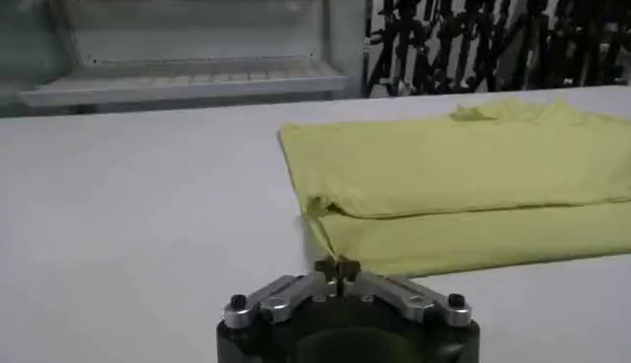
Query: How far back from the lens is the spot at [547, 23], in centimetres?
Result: ~123.9 centimetres
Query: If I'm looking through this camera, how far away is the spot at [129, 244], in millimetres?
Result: ~255 millimetres
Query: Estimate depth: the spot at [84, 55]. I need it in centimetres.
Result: ~116.4 centimetres
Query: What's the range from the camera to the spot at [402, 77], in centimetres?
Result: ~116.1 centimetres
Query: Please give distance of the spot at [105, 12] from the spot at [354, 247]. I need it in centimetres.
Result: ~130.7 centimetres
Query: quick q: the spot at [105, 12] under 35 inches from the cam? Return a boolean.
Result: false
